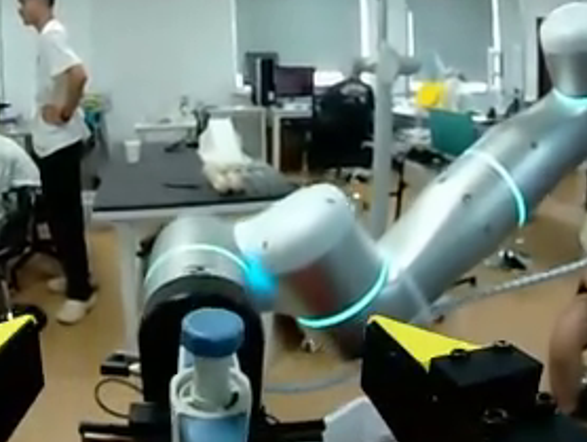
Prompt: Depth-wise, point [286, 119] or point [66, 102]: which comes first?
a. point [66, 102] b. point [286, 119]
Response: a. point [66, 102]

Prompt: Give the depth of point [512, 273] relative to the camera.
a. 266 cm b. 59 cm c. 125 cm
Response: a. 266 cm

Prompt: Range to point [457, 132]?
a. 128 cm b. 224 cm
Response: b. 224 cm

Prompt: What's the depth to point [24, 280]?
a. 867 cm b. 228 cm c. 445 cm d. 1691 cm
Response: b. 228 cm

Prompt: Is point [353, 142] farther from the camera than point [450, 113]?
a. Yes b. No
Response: a. Yes

